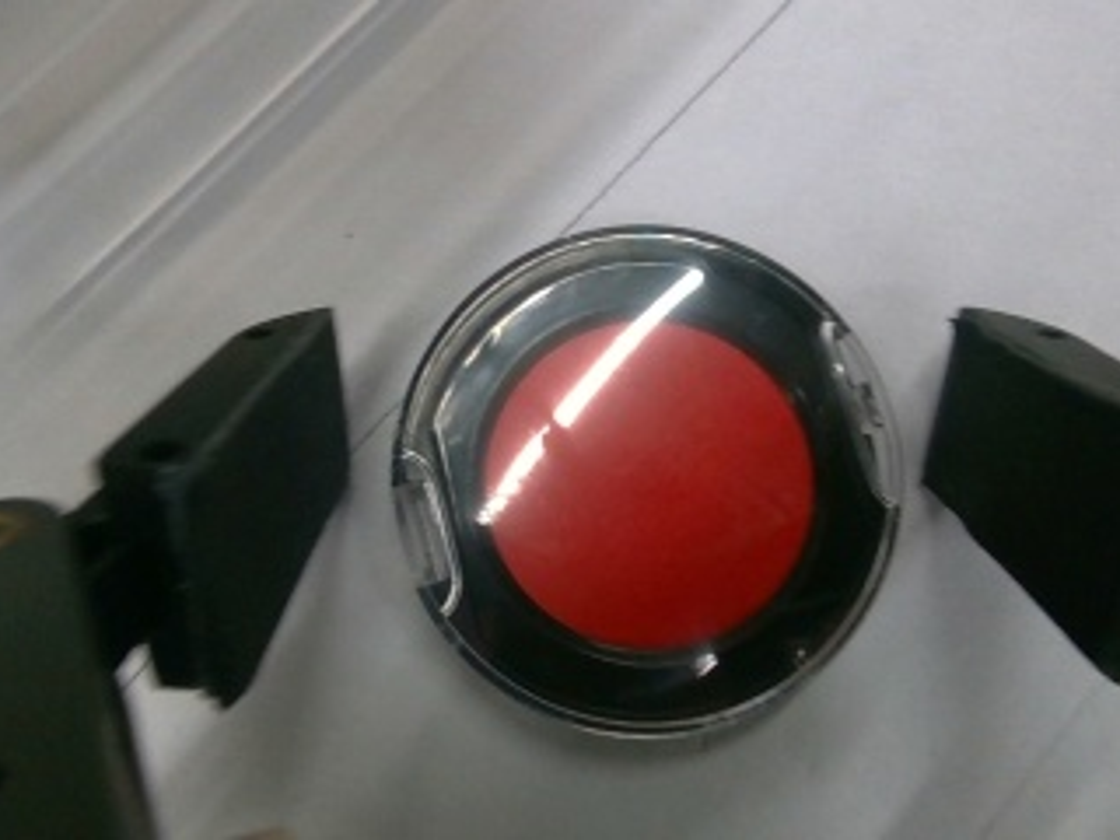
The range from the camera to the red disc at (645,512) is 9.3 cm.
The width across the red disc at (645,512) works out to 4.0 cm.
